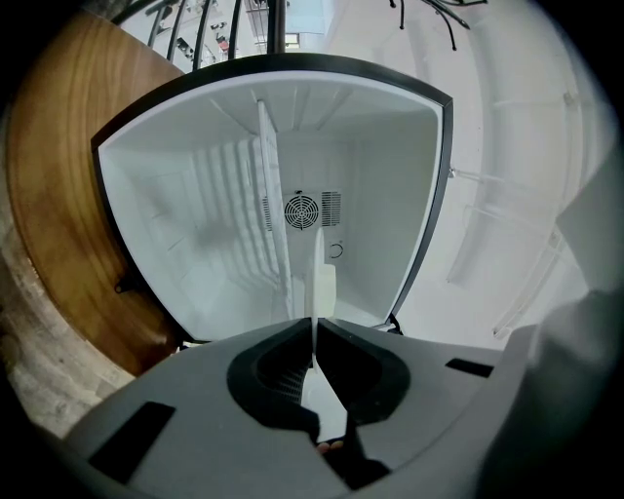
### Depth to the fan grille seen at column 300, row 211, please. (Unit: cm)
37.6 centimetres

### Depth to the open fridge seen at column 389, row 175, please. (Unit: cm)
25.2 centimetres

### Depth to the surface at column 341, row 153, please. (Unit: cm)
31.1 centimetres

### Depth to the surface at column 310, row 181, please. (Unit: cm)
34.2 centimetres

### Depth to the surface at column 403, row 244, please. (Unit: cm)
25.1 centimetres

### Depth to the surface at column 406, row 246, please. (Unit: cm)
24.4 centimetres

